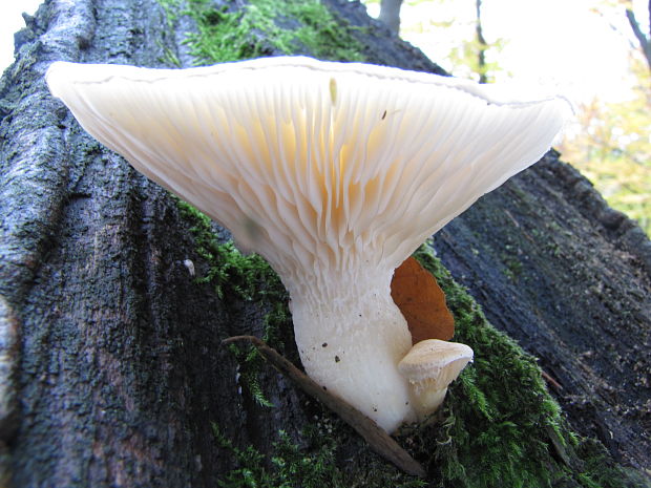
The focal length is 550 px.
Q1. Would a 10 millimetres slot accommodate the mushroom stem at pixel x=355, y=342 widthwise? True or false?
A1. False.

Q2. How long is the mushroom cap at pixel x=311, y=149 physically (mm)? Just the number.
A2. 84

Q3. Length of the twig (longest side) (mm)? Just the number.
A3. 46

